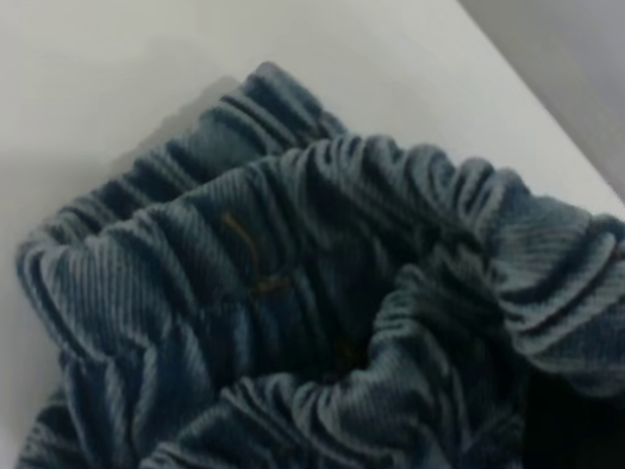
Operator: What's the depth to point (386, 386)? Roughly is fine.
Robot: 11 centimeters
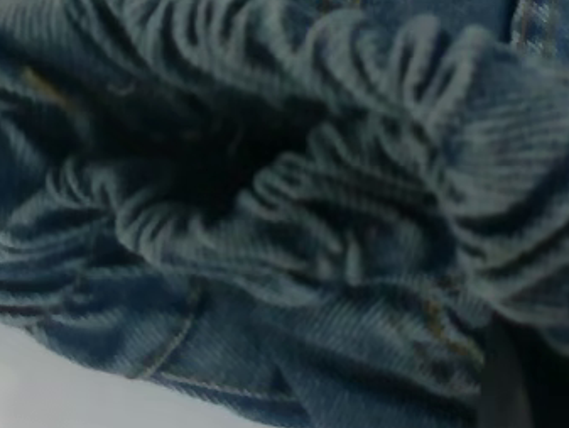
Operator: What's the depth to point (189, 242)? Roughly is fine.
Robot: 13 centimeters
